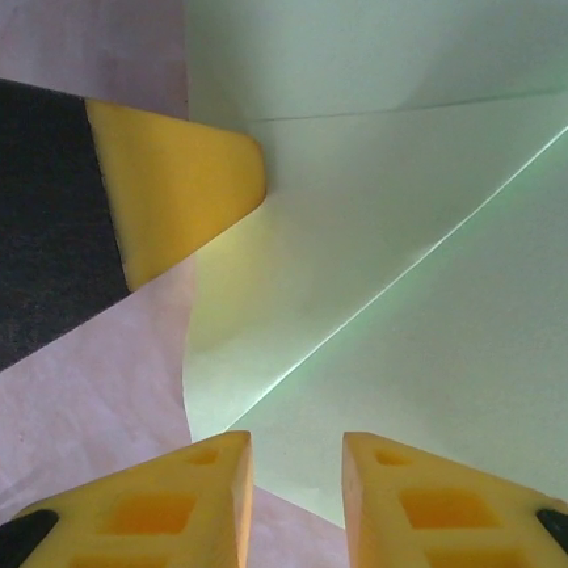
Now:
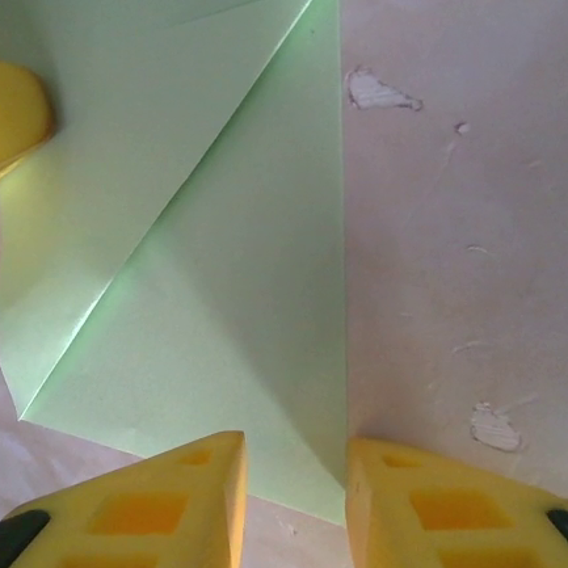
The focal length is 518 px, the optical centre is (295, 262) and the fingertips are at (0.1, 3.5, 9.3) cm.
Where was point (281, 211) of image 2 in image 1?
[525, 305]
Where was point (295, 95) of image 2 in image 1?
[558, 192]
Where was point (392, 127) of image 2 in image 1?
out of view
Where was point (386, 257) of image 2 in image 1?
out of view
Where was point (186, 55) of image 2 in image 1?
[434, 141]
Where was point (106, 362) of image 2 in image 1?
[300, 421]
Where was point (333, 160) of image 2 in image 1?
out of view
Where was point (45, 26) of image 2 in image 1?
[270, 102]
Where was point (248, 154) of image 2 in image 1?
[495, 244]
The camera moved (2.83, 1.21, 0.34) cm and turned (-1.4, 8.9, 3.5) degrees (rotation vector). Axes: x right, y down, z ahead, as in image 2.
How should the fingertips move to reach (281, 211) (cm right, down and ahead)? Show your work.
Same point in image 1: (525, 305)
Lens distortion: small
With the camera's turn undone = (525, 305) rotated by (1.4, -8.9, -3.5) degrees = (436, 279)
Disparity in x = 436 - 281 = 155 px
Pixels from centre = 436 - 295 = 141 px
Depth = (focal length · move right - pixels from centre · move ahead) / disparity = (518 · 2.83 - 141 · 0.34) / 155 = (1465.94 - 47.94) / 155 = 1418 / 155 = 9.1 cm
Right of the camera = (x - centre x) · depth / focal length = (281 - 295) · 9.1 / 518 = -0.2 cm
Down from the camera = (y - centre y) · depth / focal length = (211 - 262) · 9.1 / 518 = -0.9 cm
From the fingertips = (right, down, depth) - fingertips = (-0.2, -0.9, 9.1) - (0.1, 3.5, 9.3) = (-0.3, -4.4, -0.2) cm
If I closed now, would that point be between the fingertips? no
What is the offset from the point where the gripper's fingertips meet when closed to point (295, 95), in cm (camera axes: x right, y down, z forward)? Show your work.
Same point in image 1: (558, 192)
Lens distortion: small
With the camera's turn undone = (558, 192) rotated by (1.4, -8.9, -3.5) degrees = (460, 171)
Disparity in x = 460 - 295 = 165 px
Pixels from centre = 460 - 295 = 165 px
Depth = (focal length · move right - pixels from centre · move ahead) / disparity = (518 · 2.83 - 165 · 0.34) / 165 = (1465.94 - 56.1) / 165 = 1409.84 / 165 = 8.5 cm
Right of the camera = (x - centre x) · depth / focal length = (295 - 295) · 8.5 / 518 = 0.0 cm
Down from the camera = (y - centre y) · depth / focal length = (95 - 262) · 8.5 / 518 = -2.7 cm
From the fingertips = (right, down, depth) - fingertips = (0.0, -2.7, 8.5) - (0.1, 3.5, 9.3) = (-0.1, -6.2, -0.8) cm
If I closed now, would that point be between the fingertips? no
